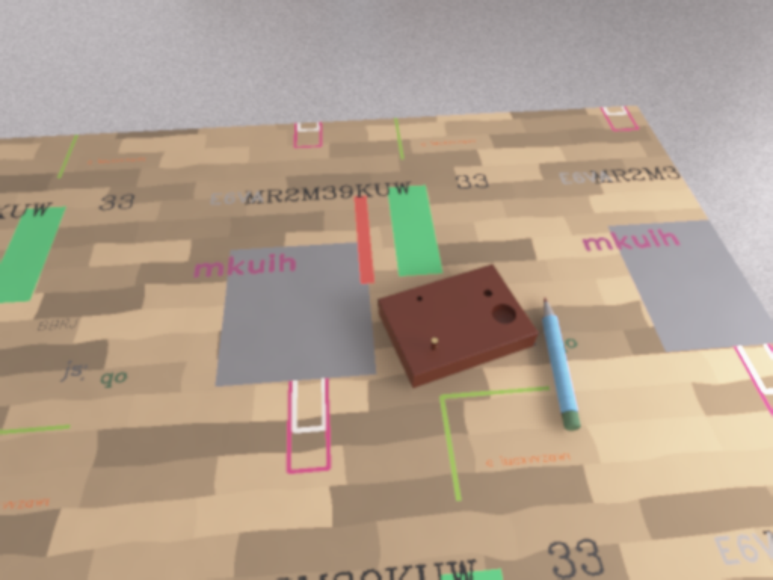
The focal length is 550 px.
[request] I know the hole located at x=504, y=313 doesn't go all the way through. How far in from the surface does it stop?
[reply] 0.8 centimetres
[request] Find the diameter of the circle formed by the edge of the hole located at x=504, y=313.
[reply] 1.9 centimetres
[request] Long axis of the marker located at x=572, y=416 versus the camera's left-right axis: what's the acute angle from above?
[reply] 90°
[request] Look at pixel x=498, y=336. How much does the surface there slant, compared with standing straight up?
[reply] 89°
